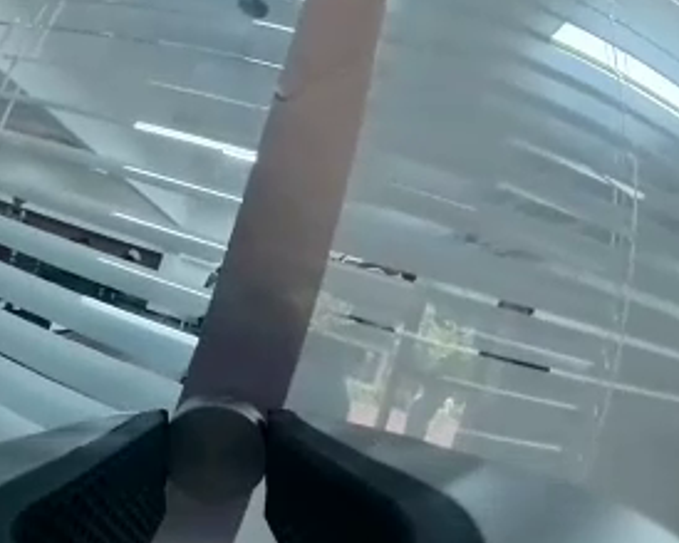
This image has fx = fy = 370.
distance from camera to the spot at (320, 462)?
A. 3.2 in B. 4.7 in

A.

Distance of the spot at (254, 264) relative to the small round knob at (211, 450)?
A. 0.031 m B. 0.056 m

B.

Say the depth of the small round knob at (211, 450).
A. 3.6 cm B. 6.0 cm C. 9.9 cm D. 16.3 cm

C.

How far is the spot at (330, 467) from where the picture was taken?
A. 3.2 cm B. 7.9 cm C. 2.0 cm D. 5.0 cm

B.

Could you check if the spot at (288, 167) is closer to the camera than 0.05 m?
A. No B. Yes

A.

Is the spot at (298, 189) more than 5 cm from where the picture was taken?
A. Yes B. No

A.

